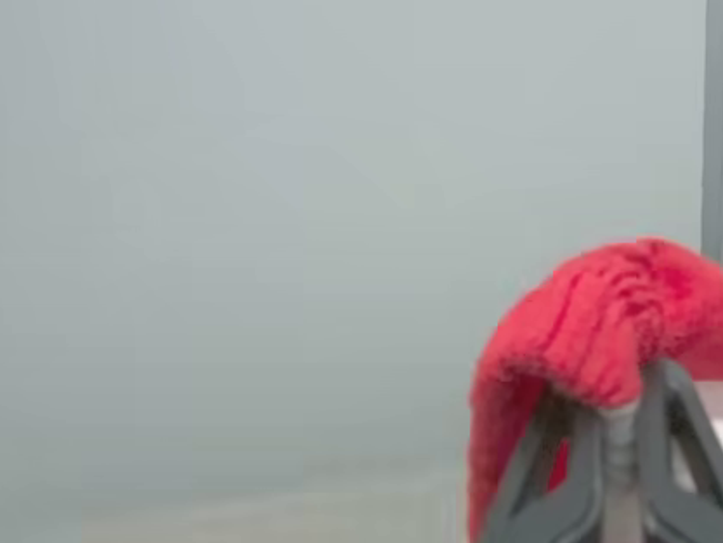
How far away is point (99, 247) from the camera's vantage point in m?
0.683

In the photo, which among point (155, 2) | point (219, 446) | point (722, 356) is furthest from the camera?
point (219, 446)

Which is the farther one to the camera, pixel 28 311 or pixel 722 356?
pixel 28 311

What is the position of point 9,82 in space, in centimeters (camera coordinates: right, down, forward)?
(-22.2, -12.3, 65.2)

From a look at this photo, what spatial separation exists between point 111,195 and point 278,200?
110mm

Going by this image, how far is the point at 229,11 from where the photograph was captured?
641 millimetres

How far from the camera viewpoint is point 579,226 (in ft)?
2.232

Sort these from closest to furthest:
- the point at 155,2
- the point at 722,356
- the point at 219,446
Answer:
1. the point at 722,356
2. the point at 155,2
3. the point at 219,446

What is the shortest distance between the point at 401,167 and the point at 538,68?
12.9 cm

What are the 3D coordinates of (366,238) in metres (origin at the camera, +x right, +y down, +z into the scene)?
(0.005, -0.025, 0.683)

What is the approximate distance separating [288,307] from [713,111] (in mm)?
375

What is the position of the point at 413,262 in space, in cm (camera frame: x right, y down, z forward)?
(4.1, -0.6, 68.8)

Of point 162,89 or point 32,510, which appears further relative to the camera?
point 32,510

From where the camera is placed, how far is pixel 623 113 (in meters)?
0.661

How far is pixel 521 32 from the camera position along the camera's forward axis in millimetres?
645

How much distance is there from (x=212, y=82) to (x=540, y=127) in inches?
9.23

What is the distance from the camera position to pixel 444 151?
667 mm

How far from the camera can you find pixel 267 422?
28.40 inches

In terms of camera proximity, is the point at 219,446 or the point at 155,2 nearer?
the point at 155,2

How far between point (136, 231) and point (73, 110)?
90mm

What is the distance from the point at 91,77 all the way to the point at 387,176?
0.203m

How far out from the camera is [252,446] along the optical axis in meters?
0.725

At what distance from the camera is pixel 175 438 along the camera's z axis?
2.370 feet
